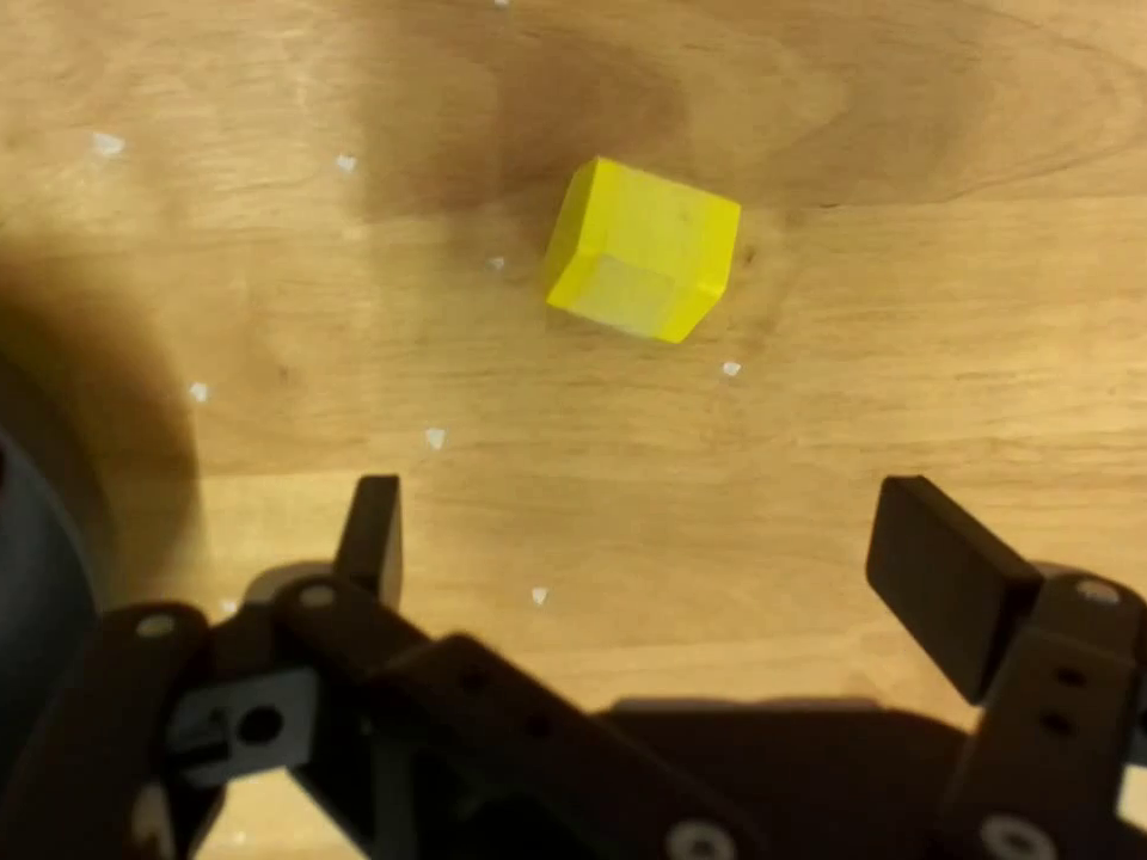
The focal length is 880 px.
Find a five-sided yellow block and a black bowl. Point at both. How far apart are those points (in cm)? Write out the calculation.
Five-sided yellow block: pixel (639, 250), depth ≈ 22.0 cm
Black bowl: pixel (2, 646), depth ≈ 28.0 cm
Difference across the image ≈ 22.4 cm
Depth difference = 28.0 - 22.0 = 6.0 cm
Straight-line distance = sqrt(difference across the image^2 + depth difference^2) = sqrt(22.4^2 + 6.0^2) = 23.2 cm
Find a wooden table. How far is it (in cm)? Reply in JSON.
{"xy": [676, 477], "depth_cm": 28.9}
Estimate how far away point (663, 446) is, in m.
0.28
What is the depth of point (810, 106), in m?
0.24
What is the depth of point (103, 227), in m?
0.24
